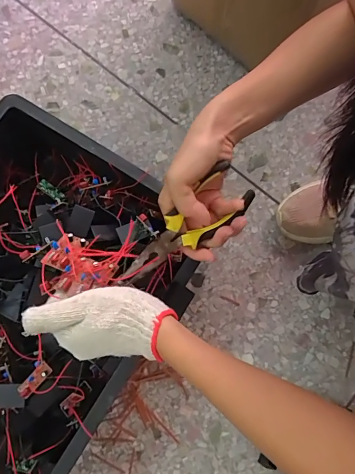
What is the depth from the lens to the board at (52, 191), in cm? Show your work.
Edges: (39, 182), (63, 199)
Actual size across the line of sight ≈ 4.6 cm
Size in pixels = √((63 − 39)² + (199 − 182)²) = 29 px
Focal length ≈ 360 px
Depth = focal length × actual size / size in pixels = 360 × 4.6 / 29 = 57.1 cm
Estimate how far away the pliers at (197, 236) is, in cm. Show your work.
Edges: (229, 167), (120, 278)
Actual size across the line of sight ≈ 15.9 cm
Size in pixels = √((229 − 120)² + (278 − 167)²) = 156 px
Depth = focal length × actual size / size in pixels = 360 × 15.9 / 156 = 36.7 cm
